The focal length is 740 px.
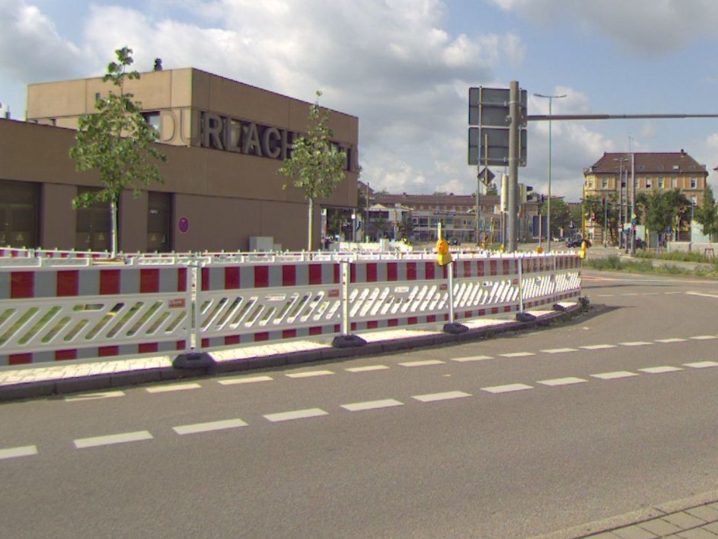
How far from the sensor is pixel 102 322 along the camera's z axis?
534 inches

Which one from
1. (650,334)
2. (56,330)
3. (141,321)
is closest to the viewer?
(650,334)

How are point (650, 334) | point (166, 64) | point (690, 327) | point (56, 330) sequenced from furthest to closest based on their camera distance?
1. point (166, 64)
2. point (56, 330)
3. point (690, 327)
4. point (650, 334)

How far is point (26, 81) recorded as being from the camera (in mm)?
32951

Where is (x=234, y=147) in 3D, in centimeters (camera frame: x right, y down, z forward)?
(-513, -487, 3130)

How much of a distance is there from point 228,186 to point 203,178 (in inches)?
60.5

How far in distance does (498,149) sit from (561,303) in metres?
9.55

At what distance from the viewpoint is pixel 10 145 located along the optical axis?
74.1ft

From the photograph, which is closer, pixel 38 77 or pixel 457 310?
pixel 457 310

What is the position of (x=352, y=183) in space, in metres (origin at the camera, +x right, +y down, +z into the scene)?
(-0.29, -4.44, 39.96)

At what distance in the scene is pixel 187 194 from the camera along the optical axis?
29062 millimetres

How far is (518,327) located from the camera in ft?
38.8

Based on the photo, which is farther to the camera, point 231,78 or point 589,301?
point 231,78

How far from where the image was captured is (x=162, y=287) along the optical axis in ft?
27.1

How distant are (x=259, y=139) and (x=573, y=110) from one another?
15.2 meters

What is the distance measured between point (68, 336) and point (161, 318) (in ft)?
8.73

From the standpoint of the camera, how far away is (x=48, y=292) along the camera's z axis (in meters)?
7.78

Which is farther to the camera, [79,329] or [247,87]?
[247,87]

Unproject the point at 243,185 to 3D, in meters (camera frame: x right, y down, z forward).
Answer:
(-4.80, -3.44, 31.92)

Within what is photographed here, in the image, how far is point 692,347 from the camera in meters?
9.36

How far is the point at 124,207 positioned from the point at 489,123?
12824 millimetres

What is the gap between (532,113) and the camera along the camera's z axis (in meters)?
22.7

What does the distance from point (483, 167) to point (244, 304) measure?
995cm
